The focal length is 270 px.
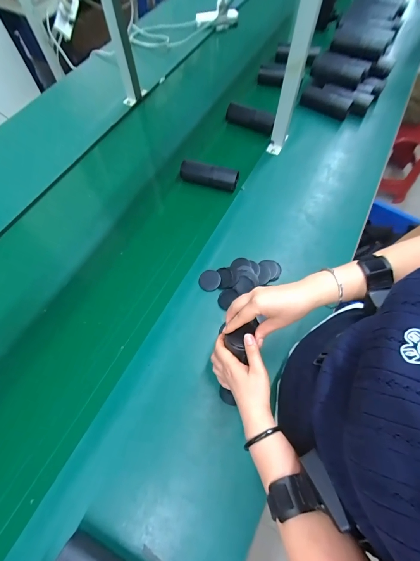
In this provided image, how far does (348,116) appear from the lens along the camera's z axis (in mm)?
940

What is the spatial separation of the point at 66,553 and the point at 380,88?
145.0 centimetres

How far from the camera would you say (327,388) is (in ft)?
0.994

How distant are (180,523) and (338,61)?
1.344 meters

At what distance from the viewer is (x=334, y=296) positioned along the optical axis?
377 mm

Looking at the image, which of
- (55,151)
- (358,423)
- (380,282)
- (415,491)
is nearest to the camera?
(415,491)

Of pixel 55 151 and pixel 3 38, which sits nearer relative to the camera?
pixel 55 151

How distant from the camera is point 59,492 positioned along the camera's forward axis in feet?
1.595

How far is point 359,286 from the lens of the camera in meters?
0.372

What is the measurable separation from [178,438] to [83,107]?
150.7 cm

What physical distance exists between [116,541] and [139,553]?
4.3 centimetres

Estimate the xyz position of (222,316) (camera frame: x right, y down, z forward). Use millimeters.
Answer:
(29, 81, 599)

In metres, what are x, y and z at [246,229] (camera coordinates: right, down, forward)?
(0.097, -0.134, 0.713)

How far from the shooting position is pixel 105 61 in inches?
45.11

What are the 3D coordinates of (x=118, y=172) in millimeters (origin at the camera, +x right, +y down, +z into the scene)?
(-459, -544, 1353)

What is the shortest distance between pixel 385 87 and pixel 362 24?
224 millimetres

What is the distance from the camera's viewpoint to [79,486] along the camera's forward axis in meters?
0.489

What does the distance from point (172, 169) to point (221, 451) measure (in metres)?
1.175

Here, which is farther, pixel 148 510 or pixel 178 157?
pixel 178 157

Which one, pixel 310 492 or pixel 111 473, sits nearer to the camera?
pixel 310 492

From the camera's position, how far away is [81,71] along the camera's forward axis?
1.211m

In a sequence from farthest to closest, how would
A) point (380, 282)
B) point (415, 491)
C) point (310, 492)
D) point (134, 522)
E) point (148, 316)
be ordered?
point (148, 316)
point (134, 522)
point (380, 282)
point (310, 492)
point (415, 491)

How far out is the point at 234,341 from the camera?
0.425 metres
